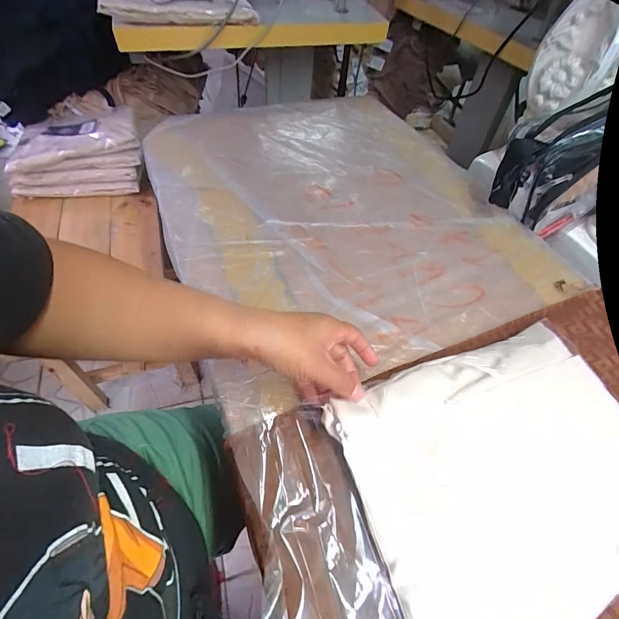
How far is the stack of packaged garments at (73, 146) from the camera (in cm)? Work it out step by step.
Endpoints: (6, 175), (141, 147)
Real size: about 30.0 cm
Apparent size = sqrt((141 - 6)^2 + (175 - 147)^2) = 138 px
Focal length: about 350 px
Depth = focal length * real size / apparent size = 350 * 30.0 / 138 = 76.1 cm
